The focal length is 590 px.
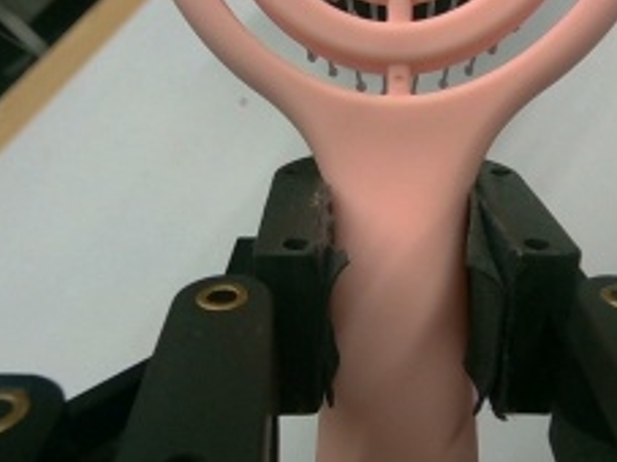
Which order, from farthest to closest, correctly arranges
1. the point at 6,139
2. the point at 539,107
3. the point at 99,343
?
the point at 6,139 > the point at 99,343 > the point at 539,107

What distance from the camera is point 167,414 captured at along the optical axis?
57 mm

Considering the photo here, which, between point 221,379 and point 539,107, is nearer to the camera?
point 221,379

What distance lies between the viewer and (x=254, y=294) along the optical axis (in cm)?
7.5

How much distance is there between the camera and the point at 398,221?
8.8 centimetres

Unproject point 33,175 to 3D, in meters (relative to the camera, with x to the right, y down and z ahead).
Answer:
(-0.151, -0.031, 0.338)

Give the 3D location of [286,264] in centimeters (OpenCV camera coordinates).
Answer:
(-0.3, 0.4, 7.6)

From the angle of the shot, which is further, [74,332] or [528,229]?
[74,332]

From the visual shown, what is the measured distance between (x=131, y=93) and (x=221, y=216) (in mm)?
127

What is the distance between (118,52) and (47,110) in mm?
55

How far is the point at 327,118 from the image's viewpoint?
8.8 centimetres

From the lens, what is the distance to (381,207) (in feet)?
0.29

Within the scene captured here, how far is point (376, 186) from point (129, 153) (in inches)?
9.65

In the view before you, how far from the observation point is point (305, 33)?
0.08m

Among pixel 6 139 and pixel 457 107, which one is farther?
pixel 6 139

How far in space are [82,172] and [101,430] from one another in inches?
10.66

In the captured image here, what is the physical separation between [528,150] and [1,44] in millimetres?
1635

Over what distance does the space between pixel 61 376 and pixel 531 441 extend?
0.18m

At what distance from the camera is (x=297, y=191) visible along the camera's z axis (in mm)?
93

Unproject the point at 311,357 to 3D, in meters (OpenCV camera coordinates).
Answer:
(0.000, 0.017, 0.079)

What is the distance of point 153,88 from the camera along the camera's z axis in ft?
1.09

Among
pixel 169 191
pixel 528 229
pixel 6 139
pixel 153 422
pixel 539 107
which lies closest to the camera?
pixel 153 422

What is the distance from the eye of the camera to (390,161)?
8.7 cm
